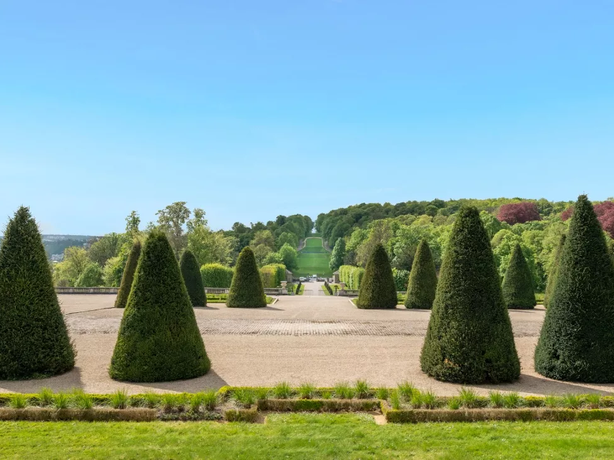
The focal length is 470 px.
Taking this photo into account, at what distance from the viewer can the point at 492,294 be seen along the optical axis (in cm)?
1065

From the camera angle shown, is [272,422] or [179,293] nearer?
[272,422]

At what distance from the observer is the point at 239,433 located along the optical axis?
7.42 meters

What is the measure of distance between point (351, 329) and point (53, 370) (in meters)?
11.0

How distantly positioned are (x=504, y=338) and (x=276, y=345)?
7661 millimetres

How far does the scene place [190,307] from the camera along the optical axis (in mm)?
11428

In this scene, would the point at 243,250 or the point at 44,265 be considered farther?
the point at 243,250

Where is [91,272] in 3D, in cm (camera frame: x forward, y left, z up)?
(5742, 2586, -510)

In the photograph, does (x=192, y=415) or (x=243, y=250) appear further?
(x=243, y=250)

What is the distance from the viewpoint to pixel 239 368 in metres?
12.5

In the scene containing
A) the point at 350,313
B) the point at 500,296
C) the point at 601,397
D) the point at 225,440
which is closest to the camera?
the point at 225,440

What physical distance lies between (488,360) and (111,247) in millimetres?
76346

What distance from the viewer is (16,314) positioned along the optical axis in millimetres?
11079

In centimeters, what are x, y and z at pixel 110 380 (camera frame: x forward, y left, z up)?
(1099, 452, -347)

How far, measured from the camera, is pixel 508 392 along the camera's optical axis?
31.7ft

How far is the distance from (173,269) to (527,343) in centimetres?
1281

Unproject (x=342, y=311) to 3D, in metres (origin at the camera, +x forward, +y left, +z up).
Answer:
(26.78, -2.04, -4.62)

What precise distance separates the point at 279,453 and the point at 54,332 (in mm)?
7493

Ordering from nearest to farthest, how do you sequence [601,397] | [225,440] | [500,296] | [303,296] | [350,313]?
1. [225,440]
2. [601,397]
3. [500,296]
4. [350,313]
5. [303,296]

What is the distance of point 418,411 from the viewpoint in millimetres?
8103

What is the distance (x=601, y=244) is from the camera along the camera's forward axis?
11.0m

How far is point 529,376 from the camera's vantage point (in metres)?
11.5

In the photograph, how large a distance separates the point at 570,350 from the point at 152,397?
9.21 m
